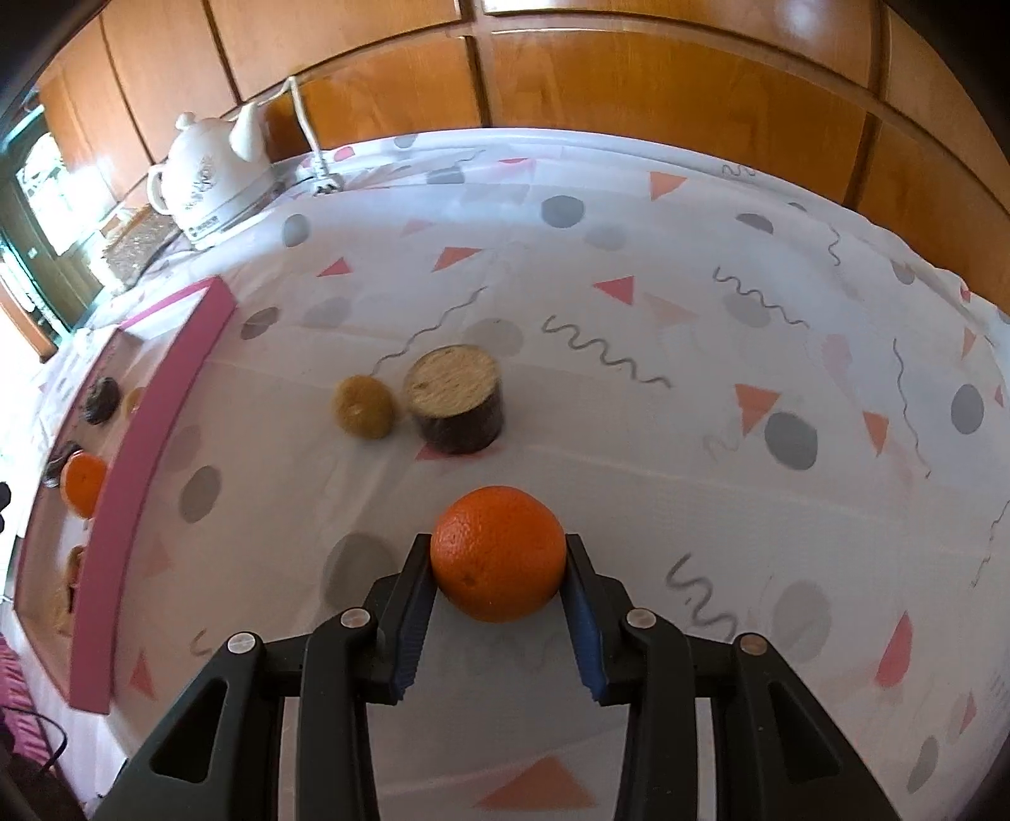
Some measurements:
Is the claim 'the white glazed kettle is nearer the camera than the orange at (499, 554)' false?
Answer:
yes
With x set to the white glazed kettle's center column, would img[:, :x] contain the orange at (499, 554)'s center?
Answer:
no
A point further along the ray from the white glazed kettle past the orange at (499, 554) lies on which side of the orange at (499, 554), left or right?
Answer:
right
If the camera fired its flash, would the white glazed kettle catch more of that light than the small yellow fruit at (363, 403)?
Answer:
no
